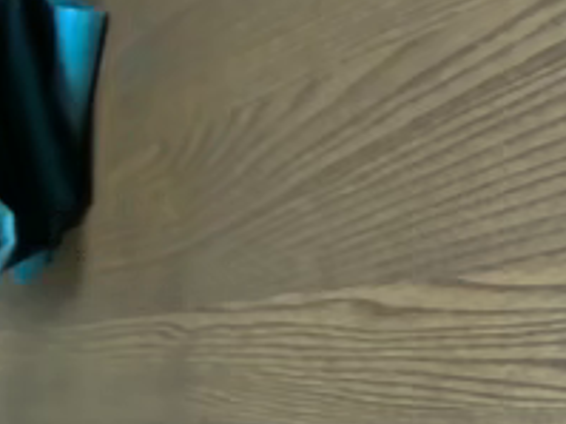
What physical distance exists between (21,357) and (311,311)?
0.442m

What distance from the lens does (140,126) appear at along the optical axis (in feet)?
2.295

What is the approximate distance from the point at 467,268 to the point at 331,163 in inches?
4.77

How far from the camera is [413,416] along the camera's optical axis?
0.431 metres

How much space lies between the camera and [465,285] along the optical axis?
0.410 meters

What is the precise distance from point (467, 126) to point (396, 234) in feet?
0.221

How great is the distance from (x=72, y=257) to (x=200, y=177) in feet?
0.691

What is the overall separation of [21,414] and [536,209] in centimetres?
60.7

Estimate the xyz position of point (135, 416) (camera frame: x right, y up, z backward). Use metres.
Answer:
(-0.102, -0.145, -0.668)

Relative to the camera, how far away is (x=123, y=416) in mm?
685

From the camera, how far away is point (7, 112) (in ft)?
2.465

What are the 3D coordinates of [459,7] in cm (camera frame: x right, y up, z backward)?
(8.4, 9.6, -43.2)

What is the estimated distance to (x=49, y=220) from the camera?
756 millimetres

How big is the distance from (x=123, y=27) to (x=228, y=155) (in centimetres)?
20.4

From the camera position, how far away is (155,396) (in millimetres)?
646

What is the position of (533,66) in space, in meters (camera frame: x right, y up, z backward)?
(0.109, 0.063, -0.390)

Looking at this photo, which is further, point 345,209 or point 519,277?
point 345,209

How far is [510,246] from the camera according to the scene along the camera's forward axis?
390 mm

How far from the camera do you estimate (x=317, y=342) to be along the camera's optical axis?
1.636 feet
